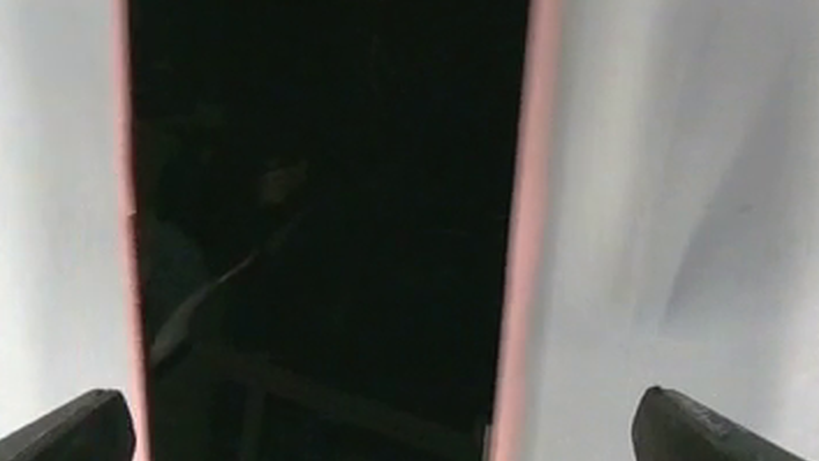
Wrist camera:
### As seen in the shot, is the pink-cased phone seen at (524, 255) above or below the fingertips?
above

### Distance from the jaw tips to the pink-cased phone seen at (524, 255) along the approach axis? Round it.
3 centimeters

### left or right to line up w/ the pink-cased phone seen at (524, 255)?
right

